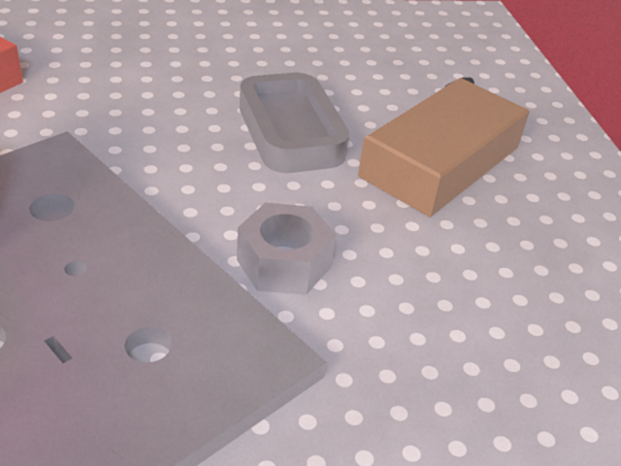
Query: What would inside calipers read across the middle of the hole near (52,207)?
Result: 2.0 centimetres.
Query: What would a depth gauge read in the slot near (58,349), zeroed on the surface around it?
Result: 0.7 centimetres.
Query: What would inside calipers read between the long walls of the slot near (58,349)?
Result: 0.4 centimetres.
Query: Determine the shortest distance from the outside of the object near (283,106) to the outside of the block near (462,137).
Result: 1.4 centimetres.
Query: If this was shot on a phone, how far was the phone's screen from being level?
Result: 49 deg.
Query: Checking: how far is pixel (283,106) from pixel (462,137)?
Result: 10.8 centimetres.
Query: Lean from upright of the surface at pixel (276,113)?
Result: 90 deg.
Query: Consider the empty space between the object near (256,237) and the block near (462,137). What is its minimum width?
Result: 5.7 centimetres.
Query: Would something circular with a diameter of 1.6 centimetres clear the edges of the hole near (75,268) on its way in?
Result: No.
